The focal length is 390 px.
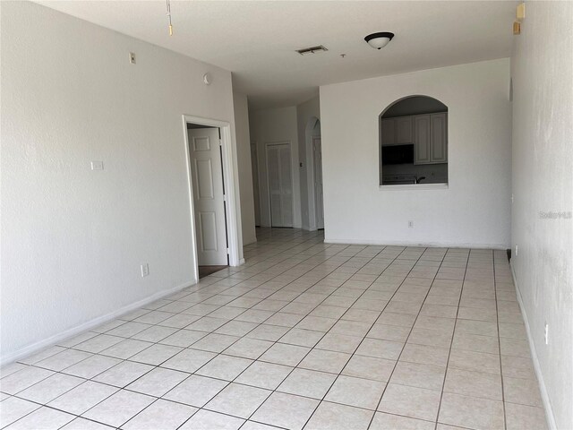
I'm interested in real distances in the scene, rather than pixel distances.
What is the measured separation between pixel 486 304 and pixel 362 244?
316cm

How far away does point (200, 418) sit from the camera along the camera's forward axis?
2086mm

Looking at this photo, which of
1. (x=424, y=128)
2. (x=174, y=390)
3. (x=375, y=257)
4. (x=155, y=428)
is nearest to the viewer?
(x=155, y=428)

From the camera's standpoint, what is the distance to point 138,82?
3.97 metres

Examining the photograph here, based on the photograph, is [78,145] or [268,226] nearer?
[78,145]

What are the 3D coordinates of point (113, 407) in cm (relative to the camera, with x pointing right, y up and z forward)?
(-99, -110, 223)

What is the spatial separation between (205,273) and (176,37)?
2.94 m

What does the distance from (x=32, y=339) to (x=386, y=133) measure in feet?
24.6

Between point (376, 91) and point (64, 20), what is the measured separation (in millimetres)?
4466

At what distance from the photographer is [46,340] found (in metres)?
3.12

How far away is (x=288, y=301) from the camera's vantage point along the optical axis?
396cm

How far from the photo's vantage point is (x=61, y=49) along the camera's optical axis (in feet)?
10.7

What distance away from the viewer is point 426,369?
248cm

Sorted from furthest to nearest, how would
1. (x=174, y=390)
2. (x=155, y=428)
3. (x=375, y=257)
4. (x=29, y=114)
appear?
(x=375, y=257) > (x=29, y=114) > (x=174, y=390) > (x=155, y=428)

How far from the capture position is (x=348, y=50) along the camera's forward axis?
4.71 m

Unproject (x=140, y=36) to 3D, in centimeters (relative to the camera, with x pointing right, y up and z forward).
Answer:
(-146, 178, 389)

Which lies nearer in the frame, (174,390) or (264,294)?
(174,390)

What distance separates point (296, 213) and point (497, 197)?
14.1 feet

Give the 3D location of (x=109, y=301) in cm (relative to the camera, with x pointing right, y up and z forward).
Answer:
(-167, -82, 369)

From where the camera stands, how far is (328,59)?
16.6 feet

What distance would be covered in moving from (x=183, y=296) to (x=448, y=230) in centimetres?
411

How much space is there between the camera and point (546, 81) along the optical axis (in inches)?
81.4

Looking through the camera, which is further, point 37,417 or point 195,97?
point 195,97
